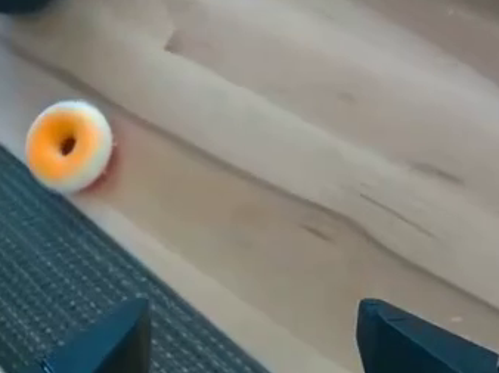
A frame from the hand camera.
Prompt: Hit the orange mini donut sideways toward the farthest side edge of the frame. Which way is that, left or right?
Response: right

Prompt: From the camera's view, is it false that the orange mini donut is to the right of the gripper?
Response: yes

